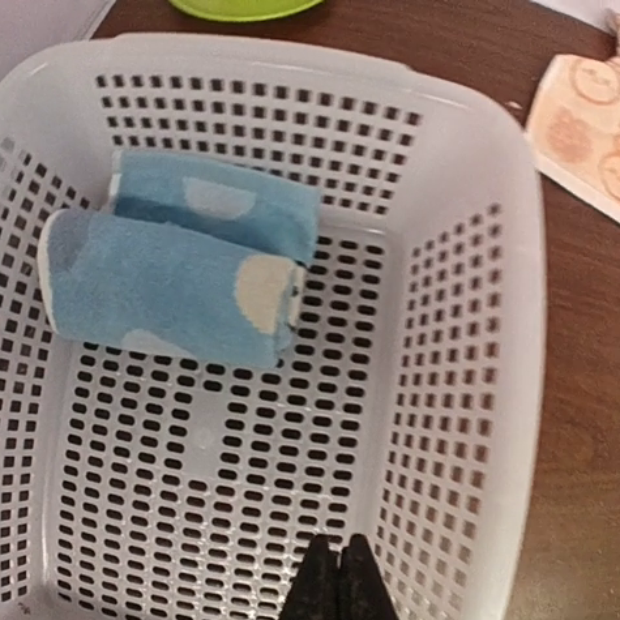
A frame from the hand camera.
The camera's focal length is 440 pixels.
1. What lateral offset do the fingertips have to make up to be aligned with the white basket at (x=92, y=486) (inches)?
left by 6
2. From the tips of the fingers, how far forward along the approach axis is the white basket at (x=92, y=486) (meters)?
0.10
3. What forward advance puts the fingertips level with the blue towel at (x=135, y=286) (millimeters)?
113
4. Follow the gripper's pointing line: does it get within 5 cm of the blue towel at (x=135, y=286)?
No
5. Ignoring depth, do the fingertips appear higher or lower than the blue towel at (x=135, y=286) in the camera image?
Lower
